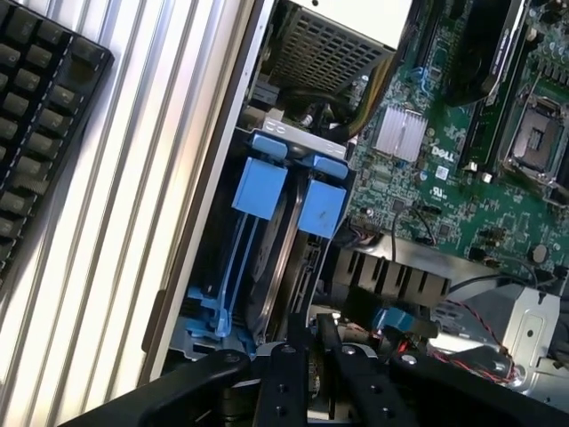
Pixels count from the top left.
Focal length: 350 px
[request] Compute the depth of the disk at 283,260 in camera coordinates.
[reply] That's 18.5 centimetres.
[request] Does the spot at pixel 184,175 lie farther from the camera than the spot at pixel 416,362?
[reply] yes
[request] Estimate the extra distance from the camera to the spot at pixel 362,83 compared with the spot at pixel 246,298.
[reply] Just about 10.1 centimetres.
